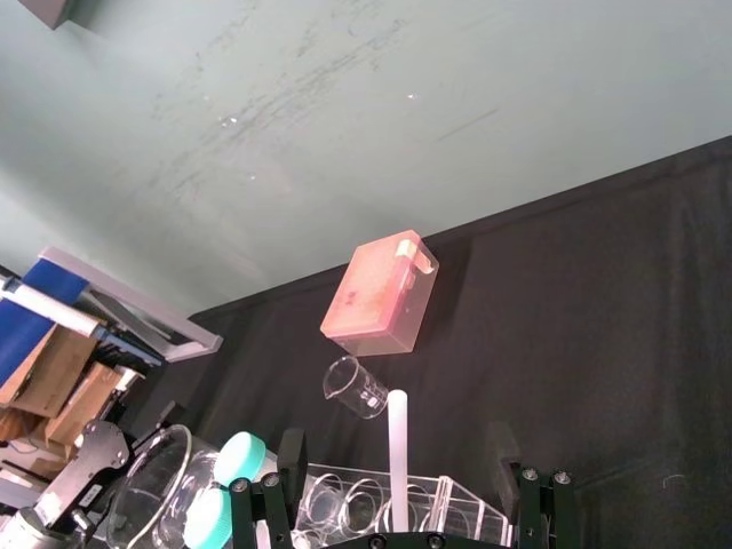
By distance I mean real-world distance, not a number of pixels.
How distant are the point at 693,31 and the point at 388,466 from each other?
1.988ft

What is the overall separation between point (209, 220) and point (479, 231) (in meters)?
0.833

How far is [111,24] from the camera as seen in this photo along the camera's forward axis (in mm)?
755

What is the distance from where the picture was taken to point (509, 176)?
770 mm

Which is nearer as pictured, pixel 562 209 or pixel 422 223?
pixel 562 209

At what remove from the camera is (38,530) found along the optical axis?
0.408 meters

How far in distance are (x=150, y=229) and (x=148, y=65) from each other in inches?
21.43

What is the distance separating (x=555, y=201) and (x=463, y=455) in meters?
0.252

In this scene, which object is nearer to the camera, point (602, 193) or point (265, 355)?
point (602, 193)

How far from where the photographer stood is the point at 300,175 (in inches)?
35.85

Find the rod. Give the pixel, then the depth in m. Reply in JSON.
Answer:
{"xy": [397, 424], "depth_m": 0.164}

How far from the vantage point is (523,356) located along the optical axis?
1.135 feet

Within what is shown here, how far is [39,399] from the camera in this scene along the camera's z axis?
162.5 cm

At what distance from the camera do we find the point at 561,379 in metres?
0.314

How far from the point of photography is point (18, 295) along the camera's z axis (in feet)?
1.893

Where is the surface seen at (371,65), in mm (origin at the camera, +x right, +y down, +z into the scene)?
(1, -329, 683)

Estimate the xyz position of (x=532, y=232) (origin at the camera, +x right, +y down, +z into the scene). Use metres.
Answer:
(0.152, -0.046, 0.423)

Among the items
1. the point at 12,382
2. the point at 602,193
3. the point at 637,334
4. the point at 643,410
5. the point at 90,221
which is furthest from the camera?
the point at 12,382
